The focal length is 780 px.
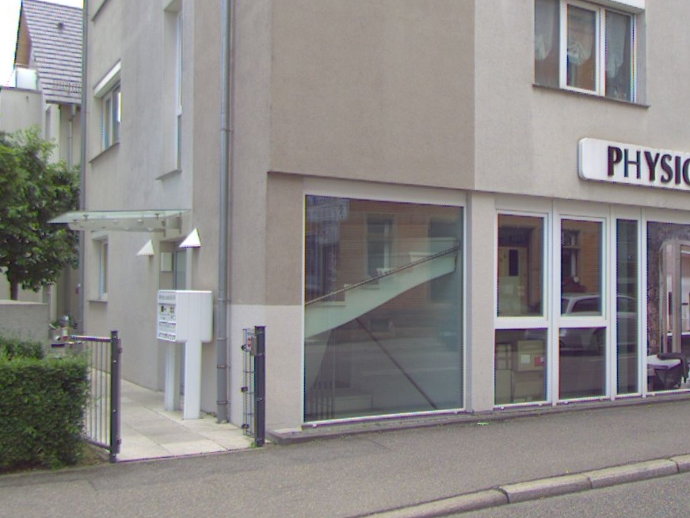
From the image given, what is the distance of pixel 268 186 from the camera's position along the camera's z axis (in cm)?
795

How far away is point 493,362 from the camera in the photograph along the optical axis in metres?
9.53

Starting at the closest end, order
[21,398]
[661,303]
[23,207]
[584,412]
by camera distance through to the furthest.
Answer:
[21,398], [584,412], [661,303], [23,207]

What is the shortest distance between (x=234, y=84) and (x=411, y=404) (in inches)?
156

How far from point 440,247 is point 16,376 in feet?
15.9

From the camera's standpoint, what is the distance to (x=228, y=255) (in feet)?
28.7

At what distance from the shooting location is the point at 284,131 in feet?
26.1

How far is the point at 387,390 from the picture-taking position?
36.1ft

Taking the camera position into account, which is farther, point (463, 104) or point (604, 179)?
point (604, 179)

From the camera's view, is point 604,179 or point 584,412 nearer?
point 584,412

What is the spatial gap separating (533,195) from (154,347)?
575 cm

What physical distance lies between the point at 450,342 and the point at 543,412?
1.37 meters

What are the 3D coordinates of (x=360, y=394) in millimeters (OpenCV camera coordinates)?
(217, 1854, 11070)

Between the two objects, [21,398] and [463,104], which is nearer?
[21,398]

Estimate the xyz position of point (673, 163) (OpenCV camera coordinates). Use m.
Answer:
(4.56, -1.28, 10.63)

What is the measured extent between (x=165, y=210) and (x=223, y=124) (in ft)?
7.41

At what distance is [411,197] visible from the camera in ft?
29.9

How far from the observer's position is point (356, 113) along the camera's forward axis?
8.35 meters

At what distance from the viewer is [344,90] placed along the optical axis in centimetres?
824

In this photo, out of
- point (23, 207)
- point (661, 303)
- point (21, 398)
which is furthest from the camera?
point (23, 207)

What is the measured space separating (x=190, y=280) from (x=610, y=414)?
17.2ft

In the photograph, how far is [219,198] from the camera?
28.7 ft

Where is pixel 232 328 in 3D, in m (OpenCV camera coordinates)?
(-1.22, 0.73, 8.54)
